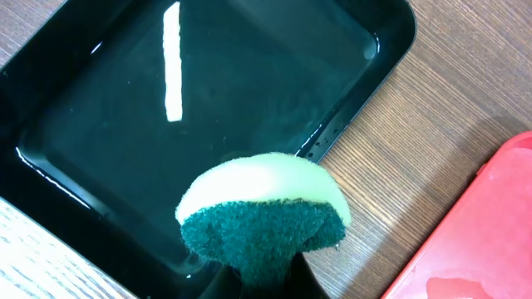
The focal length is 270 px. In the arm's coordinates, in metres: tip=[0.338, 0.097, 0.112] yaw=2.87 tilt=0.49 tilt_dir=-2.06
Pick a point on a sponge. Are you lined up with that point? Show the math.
Sponge: at (263, 208)
Going straight down, the gripper lands at: (248, 196)
Offset right in the picture ≈ -0.003 m
Offset up in the picture ≈ 0.020 m (measured in the arm's xy plane; from this camera angle, the point appears below the landing spot)
Picture right, in the arm's axes = (cos(yaw), sin(yaw)) = (cos(2.87), sin(2.87)) = (-0.963, 0.268)
Picture up, in the arm's axes = (-sin(yaw), cos(yaw)) = (-0.268, -0.963)
Move = offset right × picture right + offset up × picture up = -0.003 × (-0.963, 0.268) + 0.020 × (-0.268, -0.963) = (-0.002, -0.020) m
Goal = tip + move = (0.338, 0.097) + (-0.002, -0.020) = (0.336, 0.077) m
Distance to move = √((-0.002)² + (-0.020)²) = 0.02010 m
Lined up (within 0.02 m)? 0.02010 ≥ 0.02, so no
